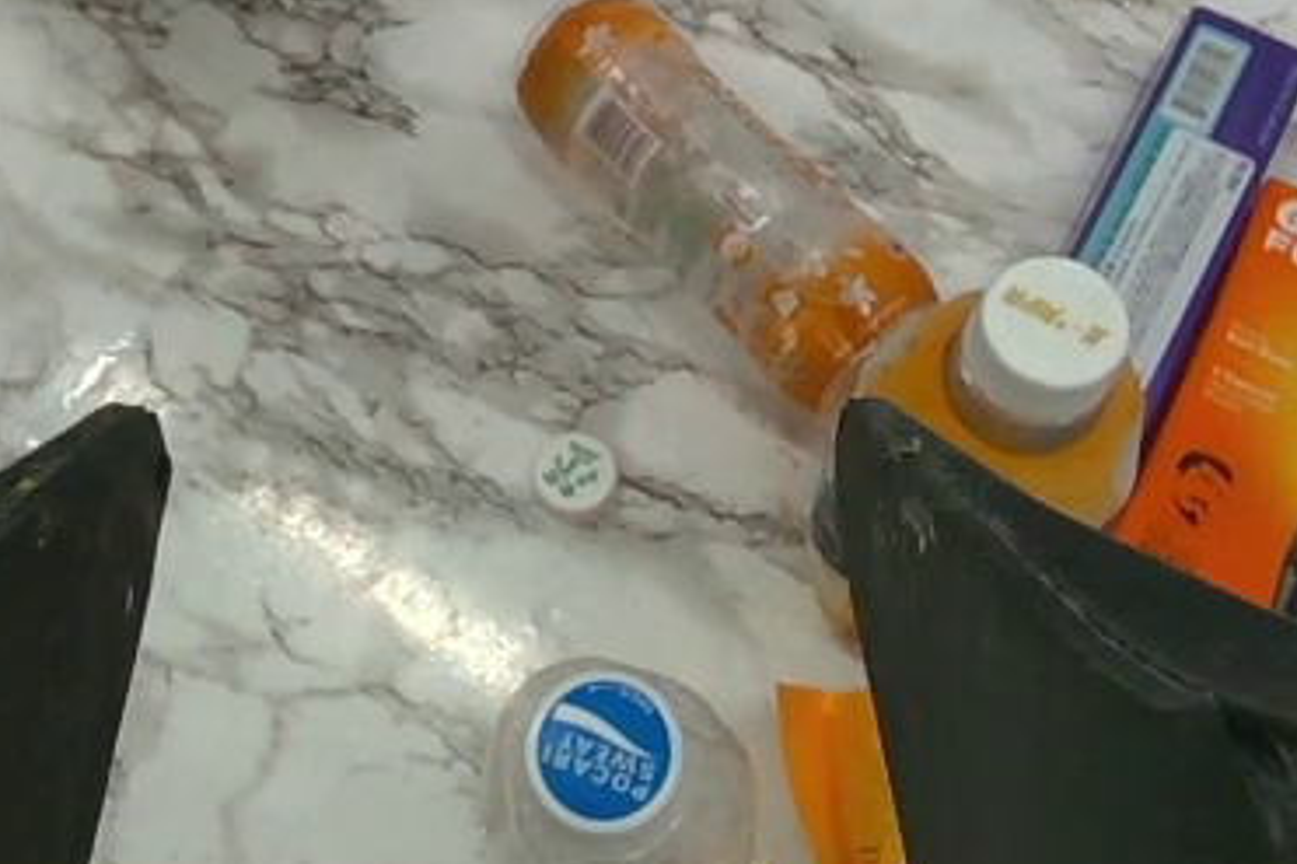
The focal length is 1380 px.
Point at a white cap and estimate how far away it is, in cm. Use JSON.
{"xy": [1050, 330], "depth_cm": 27.4}
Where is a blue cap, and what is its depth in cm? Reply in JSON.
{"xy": [606, 736], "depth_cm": 24.7}
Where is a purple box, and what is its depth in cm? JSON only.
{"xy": [1165, 211], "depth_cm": 47.9}
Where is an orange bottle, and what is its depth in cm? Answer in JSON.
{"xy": [788, 260], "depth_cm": 44.8}
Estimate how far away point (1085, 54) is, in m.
0.558
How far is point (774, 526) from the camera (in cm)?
47.8
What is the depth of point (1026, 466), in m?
0.292
